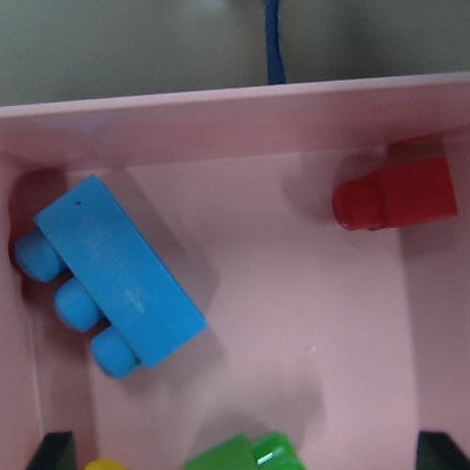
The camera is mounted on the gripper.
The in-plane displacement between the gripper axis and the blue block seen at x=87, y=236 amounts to 7.2 cm to the left and 4.6 cm up.
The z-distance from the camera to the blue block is 27.2 cm.
